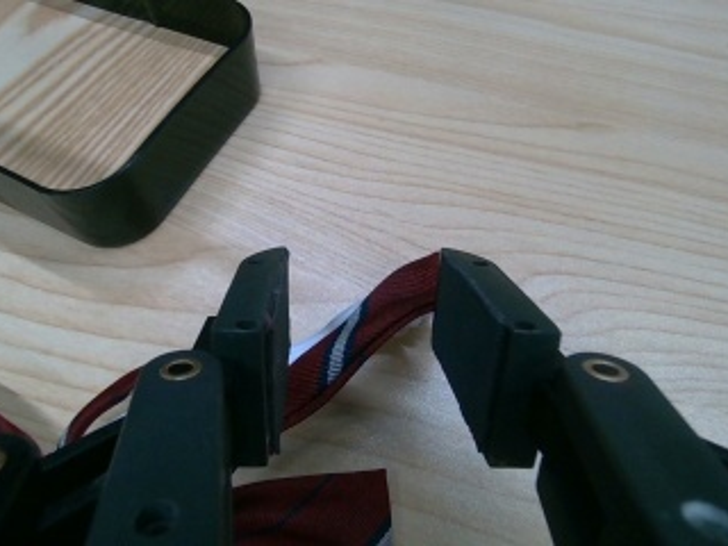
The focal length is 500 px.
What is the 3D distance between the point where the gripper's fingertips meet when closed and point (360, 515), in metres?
0.05

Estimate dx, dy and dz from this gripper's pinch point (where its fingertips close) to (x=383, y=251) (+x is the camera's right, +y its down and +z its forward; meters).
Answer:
(0.007, -0.015, 0.046)

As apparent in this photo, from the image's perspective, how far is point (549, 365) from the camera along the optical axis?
76mm

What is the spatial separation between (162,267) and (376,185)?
0.08 metres

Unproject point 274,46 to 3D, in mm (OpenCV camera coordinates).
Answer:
(-38, -96, 207)

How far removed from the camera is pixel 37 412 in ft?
0.42

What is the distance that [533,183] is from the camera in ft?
0.57

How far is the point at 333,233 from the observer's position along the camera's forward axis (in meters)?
0.16

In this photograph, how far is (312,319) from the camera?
146mm

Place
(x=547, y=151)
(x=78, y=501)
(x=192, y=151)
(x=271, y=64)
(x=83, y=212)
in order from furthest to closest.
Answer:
(x=271, y=64) → (x=547, y=151) → (x=192, y=151) → (x=83, y=212) → (x=78, y=501)

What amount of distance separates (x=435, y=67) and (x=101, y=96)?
0.13 metres

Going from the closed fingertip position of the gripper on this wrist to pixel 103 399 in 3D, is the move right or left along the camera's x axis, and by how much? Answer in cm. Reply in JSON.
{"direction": "left", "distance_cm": 6.0}

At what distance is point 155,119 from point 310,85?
2.42 inches

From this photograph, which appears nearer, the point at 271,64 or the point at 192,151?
the point at 192,151

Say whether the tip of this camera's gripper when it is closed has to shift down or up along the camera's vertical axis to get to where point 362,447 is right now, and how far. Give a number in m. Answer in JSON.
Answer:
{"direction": "down", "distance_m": 0.037}

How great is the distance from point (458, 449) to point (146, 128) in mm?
149

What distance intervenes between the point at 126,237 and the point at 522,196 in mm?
131

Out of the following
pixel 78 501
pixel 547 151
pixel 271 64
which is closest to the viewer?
pixel 78 501

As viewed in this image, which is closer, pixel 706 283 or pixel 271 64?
pixel 706 283

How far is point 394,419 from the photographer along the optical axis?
0.435 feet

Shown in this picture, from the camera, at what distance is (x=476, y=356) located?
86mm

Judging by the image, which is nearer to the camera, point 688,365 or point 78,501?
point 78,501

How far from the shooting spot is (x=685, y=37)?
0.21 meters

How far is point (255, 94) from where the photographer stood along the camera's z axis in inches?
7.30

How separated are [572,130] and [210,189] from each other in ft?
0.43

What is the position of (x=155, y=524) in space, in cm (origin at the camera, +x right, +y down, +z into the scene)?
(-2.1, 2.5, 4.8)

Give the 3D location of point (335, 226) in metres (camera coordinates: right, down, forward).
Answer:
(-0.010, -0.015, 0.162)
